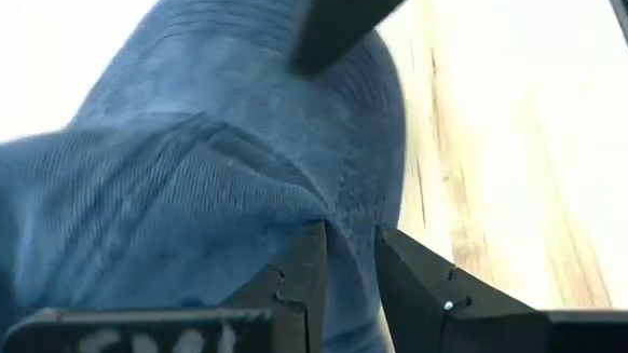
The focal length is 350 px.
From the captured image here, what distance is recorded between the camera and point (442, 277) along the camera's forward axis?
69 millimetres

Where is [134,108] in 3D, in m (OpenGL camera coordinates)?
(-0.065, 0.025, -0.127)

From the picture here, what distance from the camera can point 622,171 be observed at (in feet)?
0.617

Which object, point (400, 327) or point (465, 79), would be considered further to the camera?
point (465, 79)

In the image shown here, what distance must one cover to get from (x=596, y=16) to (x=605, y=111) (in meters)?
0.074

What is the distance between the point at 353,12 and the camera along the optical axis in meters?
0.108

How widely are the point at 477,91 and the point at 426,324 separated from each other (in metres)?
0.168

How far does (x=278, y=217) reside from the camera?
10.7cm

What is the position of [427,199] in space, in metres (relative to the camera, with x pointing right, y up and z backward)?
(0.057, -0.011, -0.173)

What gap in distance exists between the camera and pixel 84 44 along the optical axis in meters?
0.187

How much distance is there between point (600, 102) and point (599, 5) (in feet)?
0.260

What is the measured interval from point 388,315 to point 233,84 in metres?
0.093

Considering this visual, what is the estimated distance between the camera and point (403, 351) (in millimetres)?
81

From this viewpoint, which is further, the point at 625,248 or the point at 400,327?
the point at 625,248

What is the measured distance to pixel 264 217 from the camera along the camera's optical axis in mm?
106

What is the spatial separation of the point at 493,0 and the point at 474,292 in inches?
8.93

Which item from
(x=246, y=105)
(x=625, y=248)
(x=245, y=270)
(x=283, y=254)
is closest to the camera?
(x=283, y=254)

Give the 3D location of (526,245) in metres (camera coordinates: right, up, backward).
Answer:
(0.105, -0.034, -0.169)

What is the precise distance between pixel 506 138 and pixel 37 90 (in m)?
0.246

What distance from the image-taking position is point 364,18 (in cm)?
11.0

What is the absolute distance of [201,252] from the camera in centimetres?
10.4

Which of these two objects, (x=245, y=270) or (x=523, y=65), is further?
(x=523, y=65)

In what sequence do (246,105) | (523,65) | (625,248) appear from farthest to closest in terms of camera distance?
(523,65)
(625,248)
(246,105)
